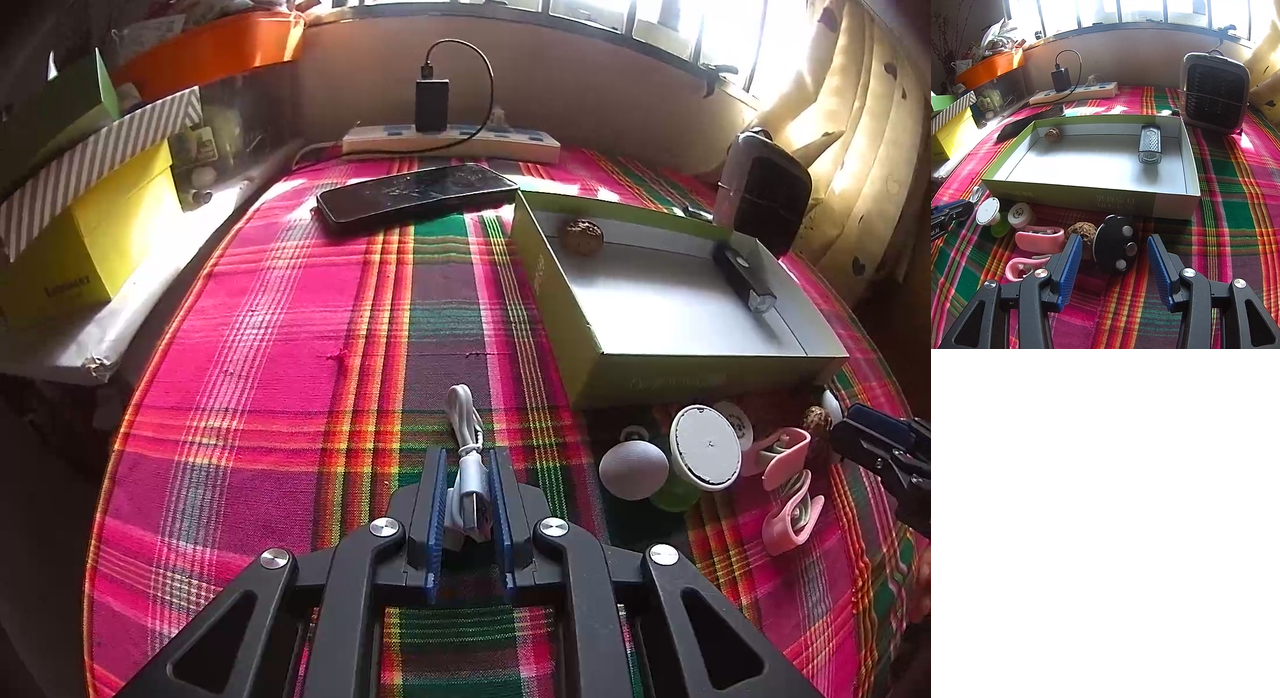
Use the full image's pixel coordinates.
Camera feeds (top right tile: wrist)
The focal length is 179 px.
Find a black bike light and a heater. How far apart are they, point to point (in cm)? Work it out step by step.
Black bike light: at (1149, 144), depth ≈ 20.2 cm
Heater: at (1215, 92), depth ≈ 20.7 cm
Offset in the image plane ≈ 15.0 cm
Depth offset = 20.7 - 20.2 = 0.5 cm
Straight-line distance = √(offset in the image plane² + depth offset²) = √(15.0² + 0.5²) = 15.0 cm
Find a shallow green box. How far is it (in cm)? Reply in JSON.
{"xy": [1068, 194], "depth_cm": 16.0}
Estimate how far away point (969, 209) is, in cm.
18.6
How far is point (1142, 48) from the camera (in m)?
0.406
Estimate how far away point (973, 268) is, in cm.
14.0
